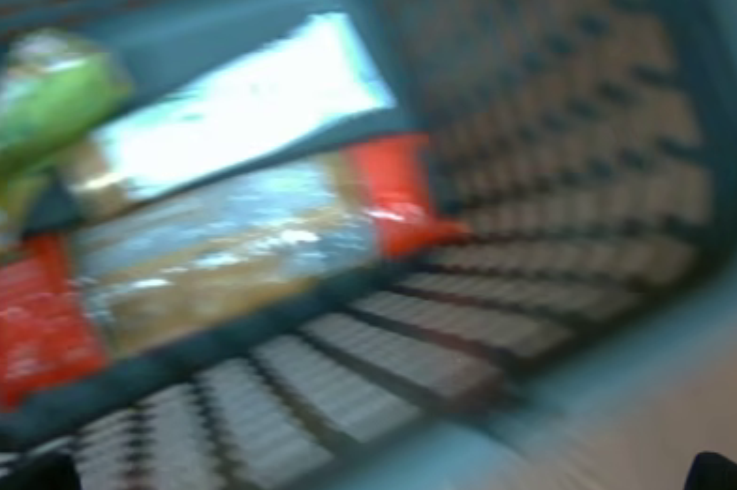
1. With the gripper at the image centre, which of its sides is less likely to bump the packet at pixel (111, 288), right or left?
right
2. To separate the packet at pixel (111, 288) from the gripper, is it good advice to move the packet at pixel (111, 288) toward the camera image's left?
yes
